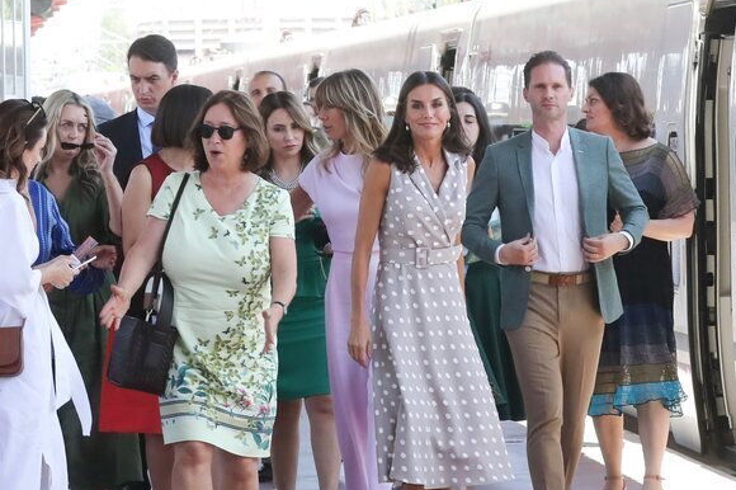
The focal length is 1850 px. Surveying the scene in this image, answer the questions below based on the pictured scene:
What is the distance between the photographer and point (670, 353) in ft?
27.1

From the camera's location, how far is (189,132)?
6.67m

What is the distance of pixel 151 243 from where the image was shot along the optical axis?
6471 millimetres

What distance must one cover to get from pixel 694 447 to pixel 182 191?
4889mm

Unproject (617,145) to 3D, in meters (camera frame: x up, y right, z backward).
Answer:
(0.44, 1.11, -8.21)

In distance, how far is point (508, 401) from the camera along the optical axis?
27.5ft

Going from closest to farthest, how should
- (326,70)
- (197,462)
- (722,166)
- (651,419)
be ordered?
1. (197,462)
2. (651,419)
3. (722,166)
4. (326,70)

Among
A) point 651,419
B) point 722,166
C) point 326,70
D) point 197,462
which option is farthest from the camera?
point 326,70

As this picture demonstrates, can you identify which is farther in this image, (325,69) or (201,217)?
(325,69)

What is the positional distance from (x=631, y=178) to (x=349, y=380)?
5.70 feet

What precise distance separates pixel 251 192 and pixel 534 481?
5.69 feet

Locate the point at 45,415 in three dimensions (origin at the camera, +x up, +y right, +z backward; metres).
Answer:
(-0.55, -1.04, -5.96)

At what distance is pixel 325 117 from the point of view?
7314mm

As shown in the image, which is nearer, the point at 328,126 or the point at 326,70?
the point at 328,126

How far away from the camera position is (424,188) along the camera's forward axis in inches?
268

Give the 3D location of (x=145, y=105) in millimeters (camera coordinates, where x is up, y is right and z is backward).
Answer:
(615, -985, -8189)

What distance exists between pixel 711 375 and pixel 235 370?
4.38m

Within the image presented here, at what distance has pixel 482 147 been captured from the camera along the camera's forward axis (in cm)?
820

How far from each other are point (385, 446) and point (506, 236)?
1.05m

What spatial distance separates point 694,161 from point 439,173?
135 inches

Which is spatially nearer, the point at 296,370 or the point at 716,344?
the point at 296,370

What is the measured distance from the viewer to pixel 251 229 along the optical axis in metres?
6.47

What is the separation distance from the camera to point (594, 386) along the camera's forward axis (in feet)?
26.6
